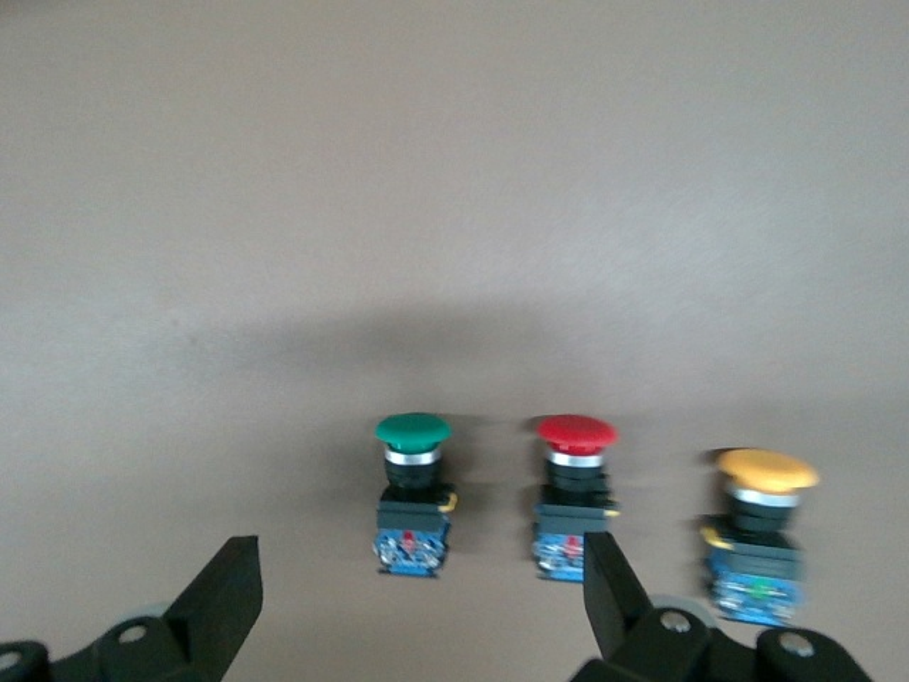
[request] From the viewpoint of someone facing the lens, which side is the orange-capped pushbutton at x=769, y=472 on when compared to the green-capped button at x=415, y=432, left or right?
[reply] left
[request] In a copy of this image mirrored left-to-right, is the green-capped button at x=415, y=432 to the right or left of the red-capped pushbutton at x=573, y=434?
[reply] right
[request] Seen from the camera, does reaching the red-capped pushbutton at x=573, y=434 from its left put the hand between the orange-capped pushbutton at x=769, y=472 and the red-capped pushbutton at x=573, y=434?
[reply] no
